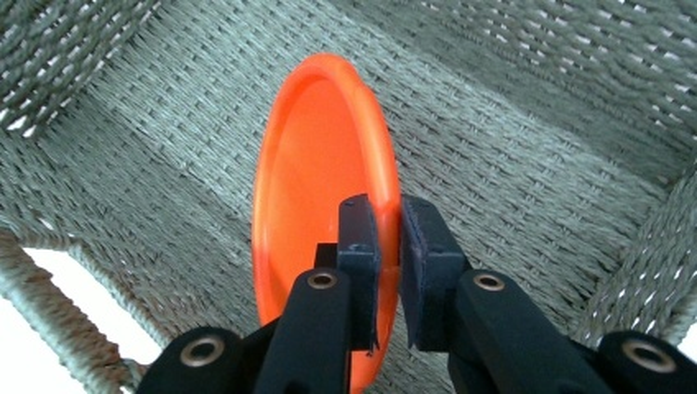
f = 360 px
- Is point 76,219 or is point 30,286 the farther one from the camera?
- point 76,219
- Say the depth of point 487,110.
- 23.4 centimeters
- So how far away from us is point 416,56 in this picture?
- 25.0 centimeters
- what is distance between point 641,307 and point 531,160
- 9.8 centimeters
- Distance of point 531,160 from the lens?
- 22.3 centimeters
